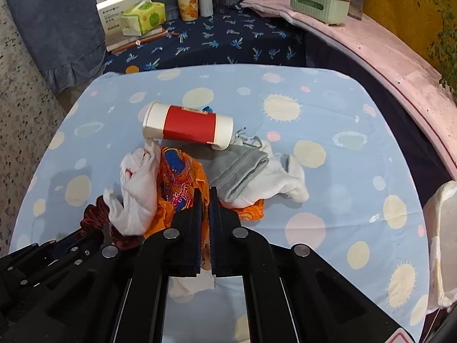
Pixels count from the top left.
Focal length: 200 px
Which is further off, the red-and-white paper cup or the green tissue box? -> green tissue box
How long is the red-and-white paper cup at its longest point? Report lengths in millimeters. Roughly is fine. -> 87
